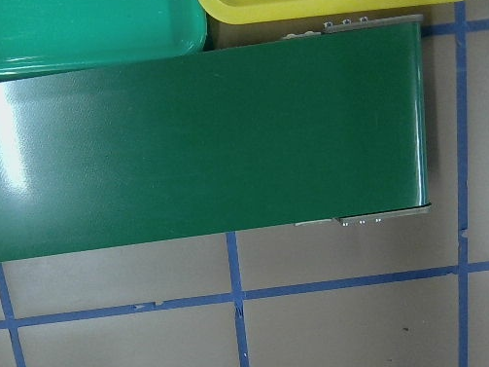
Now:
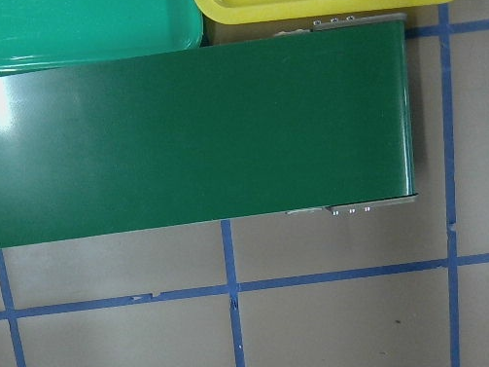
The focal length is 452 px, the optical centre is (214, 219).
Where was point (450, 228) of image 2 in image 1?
[461, 234]
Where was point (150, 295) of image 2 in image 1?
[153, 304]
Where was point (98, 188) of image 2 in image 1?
[99, 199]
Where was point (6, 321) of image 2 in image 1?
[6, 331]
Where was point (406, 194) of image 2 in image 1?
[419, 204]
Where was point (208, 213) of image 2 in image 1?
[214, 225]
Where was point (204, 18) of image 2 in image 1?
[208, 17]
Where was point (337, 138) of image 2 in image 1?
[349, 147]
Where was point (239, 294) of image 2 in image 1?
[244, 302]
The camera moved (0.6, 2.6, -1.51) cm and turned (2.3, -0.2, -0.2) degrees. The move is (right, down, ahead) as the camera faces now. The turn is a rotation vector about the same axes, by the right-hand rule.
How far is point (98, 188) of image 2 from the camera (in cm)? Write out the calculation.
In image 1: (99, 199)
Lens distortion: small
Without the rotation = (99, 199) rotated by (-2.3, 0.2, 0.2) degrees = (101, 217)
Parallax in y = 217 − 188 = 29 px
Pixels from centre = 217 − 219 = -2 px
Depth = (focal length × move down − pixels from centre × move ahead) / parallax = (452 × 2.6 − (-2) × (-1.51)) / 29 = (1175.2 − 3.02) / 29 = 1172.18 / 29 = 40.4 cm
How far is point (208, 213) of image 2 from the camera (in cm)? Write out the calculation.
In image 1: (214, 225)
Lens distortion: small
Without the rotation = (214, 225) rotated by (-2.3, 0.2, 0.2) degrees = (216, 243)
Parallax in y = 243 − 213 = 30 px
Pixels from centre = 243 − 219 = 24 px
Depth = (focal length × move down − pixels from centre × move ahead) / parallax = (452 × 2.6 − 24 × (-1.51)) / 30 = (1175.2 − (-36.24)) / 30 = 1211.44 / 30 = 40.4 cm
